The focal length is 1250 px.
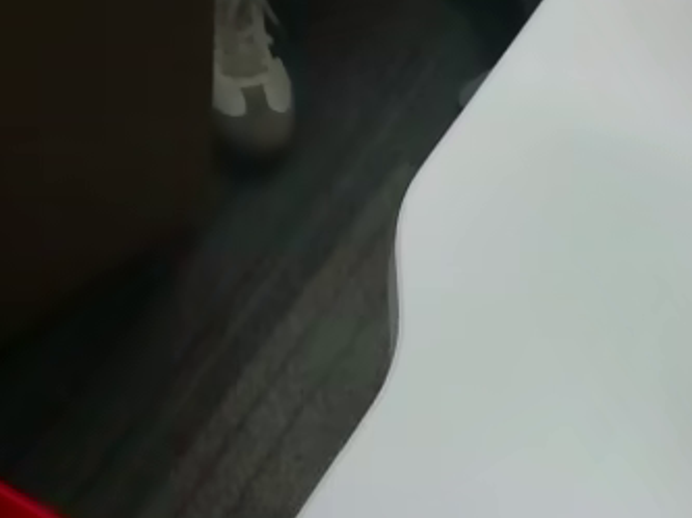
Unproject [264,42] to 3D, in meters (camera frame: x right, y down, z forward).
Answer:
(-0.078, -0.211, 1.269)

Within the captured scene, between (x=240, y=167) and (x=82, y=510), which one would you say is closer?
(x=82, y=510)

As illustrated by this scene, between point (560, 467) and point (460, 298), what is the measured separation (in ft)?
0.171

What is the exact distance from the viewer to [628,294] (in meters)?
0.326

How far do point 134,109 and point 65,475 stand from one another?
318mm

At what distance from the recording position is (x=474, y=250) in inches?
13.03

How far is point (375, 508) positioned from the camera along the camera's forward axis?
290mm

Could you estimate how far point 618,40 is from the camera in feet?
1.213

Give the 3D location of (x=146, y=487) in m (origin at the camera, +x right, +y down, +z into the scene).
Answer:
(-0.172, 0.198, 1.094)

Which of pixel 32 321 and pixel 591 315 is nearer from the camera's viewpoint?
pixel 591 315

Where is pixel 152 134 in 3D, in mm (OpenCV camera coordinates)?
(-160, -103, 1085)

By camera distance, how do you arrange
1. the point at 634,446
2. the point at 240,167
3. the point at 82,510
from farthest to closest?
the point at 240,167 > the point at 82,510 > the point at 634,446

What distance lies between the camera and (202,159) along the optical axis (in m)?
1.176

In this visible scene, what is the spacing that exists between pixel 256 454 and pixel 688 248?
0.822 m

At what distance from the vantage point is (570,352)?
316mm

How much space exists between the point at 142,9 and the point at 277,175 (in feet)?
1.171

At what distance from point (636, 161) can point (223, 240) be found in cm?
91.6

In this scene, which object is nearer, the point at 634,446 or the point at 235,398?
the point at 634,446

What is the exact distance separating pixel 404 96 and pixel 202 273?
1.002 ft

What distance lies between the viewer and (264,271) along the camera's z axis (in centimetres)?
122.7

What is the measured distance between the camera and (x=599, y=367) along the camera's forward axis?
0.314 m

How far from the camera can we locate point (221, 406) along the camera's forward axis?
1.143 metres

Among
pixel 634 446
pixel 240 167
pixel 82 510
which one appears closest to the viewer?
pixel 634 446
